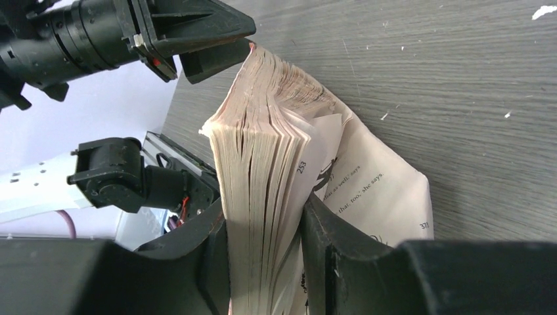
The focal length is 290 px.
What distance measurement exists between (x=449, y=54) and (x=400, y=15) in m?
0.063

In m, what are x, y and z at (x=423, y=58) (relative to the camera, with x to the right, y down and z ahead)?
(0.112, -0.078, 0.213)

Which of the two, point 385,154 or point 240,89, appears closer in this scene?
point 240,89

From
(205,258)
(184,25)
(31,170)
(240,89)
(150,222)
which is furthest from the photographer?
(150,222)

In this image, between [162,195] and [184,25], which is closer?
[184,25]

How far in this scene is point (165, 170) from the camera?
0.424 meters

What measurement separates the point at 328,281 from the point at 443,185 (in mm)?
146

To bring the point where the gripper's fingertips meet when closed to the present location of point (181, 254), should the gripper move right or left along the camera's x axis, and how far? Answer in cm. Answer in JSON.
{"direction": "left", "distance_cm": 1.7}

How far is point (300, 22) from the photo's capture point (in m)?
0.337

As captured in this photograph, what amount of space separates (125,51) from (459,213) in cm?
28.5

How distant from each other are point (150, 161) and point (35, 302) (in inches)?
24.60

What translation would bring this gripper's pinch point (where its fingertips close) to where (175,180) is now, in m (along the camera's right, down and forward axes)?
(-0.145, 0.011, 0.275)

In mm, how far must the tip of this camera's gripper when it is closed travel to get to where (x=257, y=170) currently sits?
47

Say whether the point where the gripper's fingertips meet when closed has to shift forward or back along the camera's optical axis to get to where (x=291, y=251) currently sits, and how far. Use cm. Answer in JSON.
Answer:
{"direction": "back", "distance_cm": 2.6}

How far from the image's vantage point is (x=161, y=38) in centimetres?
21.9

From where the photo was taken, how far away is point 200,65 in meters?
0.282

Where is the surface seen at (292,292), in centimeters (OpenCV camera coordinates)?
(0.8, 6.0, 12.8)

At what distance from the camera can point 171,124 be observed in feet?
1.963

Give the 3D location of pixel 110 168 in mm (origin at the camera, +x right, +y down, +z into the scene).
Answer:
(-200, 10, 343)

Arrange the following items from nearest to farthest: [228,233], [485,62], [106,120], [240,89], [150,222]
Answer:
[228,233]
[240,89]
[485,62]
[150,222]
[106,120]

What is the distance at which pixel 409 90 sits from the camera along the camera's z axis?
216 millimetres

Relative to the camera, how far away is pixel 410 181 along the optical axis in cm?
19.3

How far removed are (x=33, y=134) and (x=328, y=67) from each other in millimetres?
597

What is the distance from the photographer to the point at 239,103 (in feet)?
0.389

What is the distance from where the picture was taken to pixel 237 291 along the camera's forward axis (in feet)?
0.389

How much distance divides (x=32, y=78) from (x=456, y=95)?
0.340 m

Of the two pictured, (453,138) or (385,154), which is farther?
(385,154)
